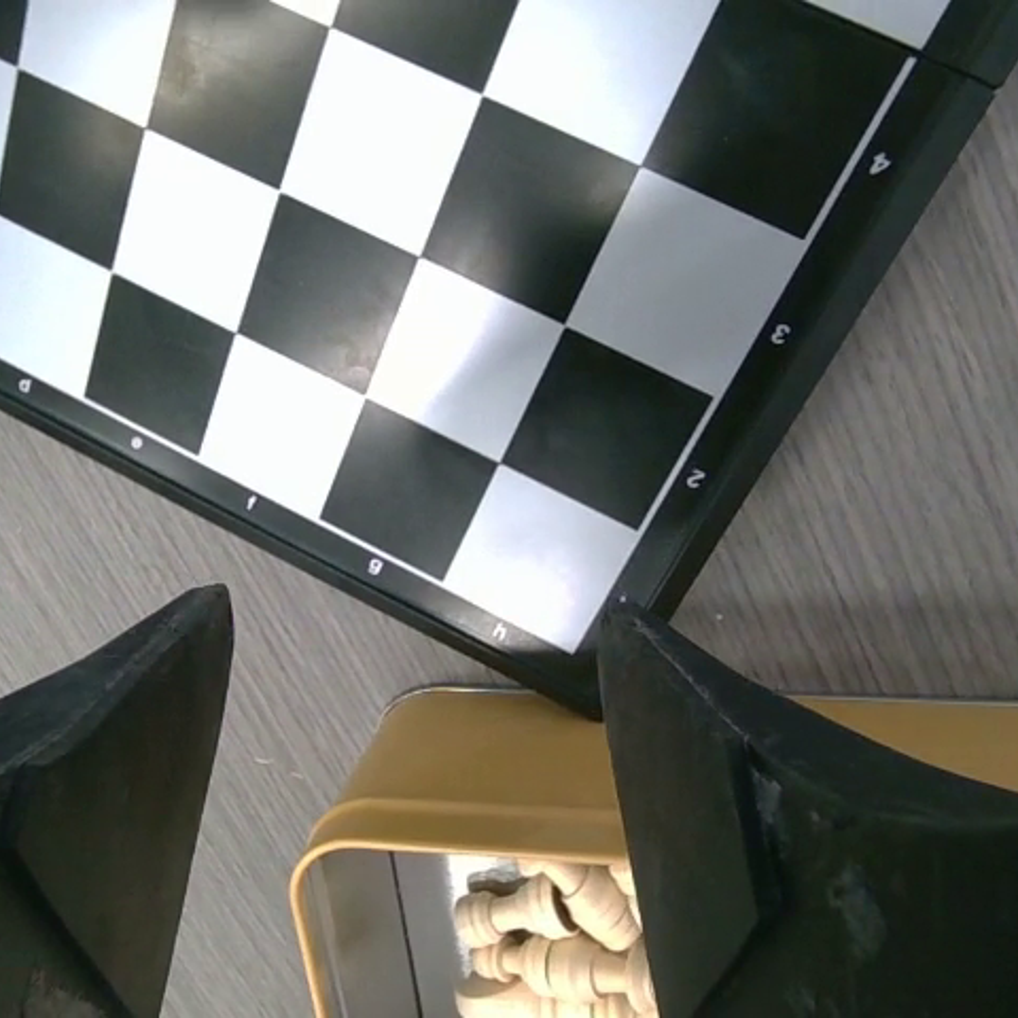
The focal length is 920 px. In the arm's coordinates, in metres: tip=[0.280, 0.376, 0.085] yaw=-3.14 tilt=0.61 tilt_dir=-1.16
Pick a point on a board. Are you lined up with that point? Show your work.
Board: pixel (266, 255)
Going straight down, the gripper lands at: (478, 515)
Error right in the picture ~ -0.045 m
Error up in the picture ~ 0.053 m
Picture right, in the arm's axes = (cos(yaw), sin(yaw)) = (cos(-3.14), sin(-3.14)) = (-1.000, -0.002)
Picture up, in the arm's axes = (-sin(yaw), cos(yaw)) = (0.002, -1.000)
Move = error right * picture right + error up * picture up = -0.045 * (-1.000, -0.002) + 0.053 * (0.002, -1.000) = (0.045, -0.053) m
New position = tip + move = (0.280, 0.376) + (0.045, -0.053) = (0.325, 0.323) m
Length of the move = sqrt(0.045**2 + (-0.053)**2) = 0.070 m
Lined up (within 0.02 m)? 0.070 >= 0.02, so no
